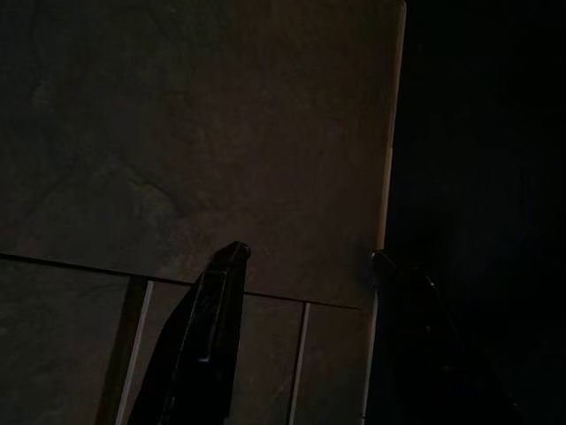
farther from camera (the spot at [15, 117] vs the spot at [374, 236]) = The spot at [374, 236]
depth to the spot at [38, 220] = 21.7 cm
straight-line distance the spot at [133, 124] to the spot at [75, 121] = 4.3 cm
the spot at [237, 206] or the spot at [75, 121] in front = The spot at [75, 121]
